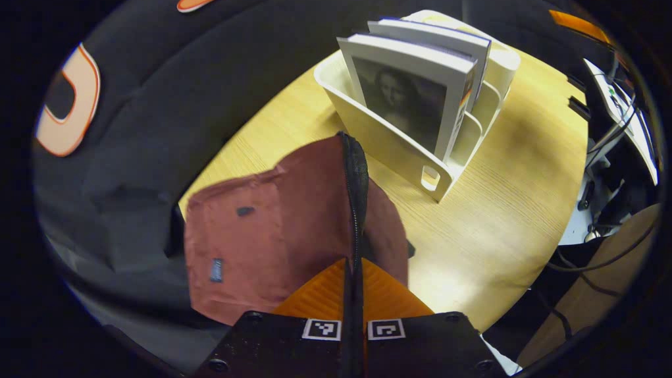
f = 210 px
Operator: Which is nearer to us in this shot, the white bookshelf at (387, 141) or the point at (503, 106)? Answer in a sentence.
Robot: Of the white bookshelf at (387, 141) and the point at (503, 106), nearest the camera position is the white bookshelf at (387, 141).
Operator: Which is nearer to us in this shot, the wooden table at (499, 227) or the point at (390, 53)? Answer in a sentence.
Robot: Of the wooden table at (499, 227) and the point at (390, 53), nearest the camera position is the point at (390, 53).
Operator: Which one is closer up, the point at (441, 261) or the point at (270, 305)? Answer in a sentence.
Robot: Comparing the point at (441, 261) and the point at (270, 305), the smaller distance from the camera belongs to the point at (270, 305).
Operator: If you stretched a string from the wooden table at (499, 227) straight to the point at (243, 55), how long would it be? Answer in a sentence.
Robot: The actual distance between the wooden table at (499, 227) and the point at (243, 55) is close to 63.8 cm.
